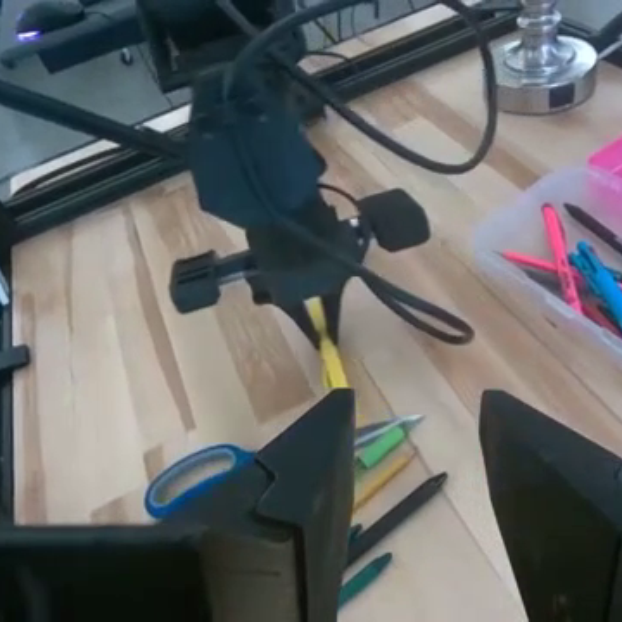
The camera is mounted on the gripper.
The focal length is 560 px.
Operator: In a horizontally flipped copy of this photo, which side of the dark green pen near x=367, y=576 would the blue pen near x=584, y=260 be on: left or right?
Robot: Left.
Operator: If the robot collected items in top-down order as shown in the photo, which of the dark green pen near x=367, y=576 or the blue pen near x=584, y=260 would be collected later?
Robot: The dark green pen.
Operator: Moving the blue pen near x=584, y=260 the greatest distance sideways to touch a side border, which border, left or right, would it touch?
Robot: Left.
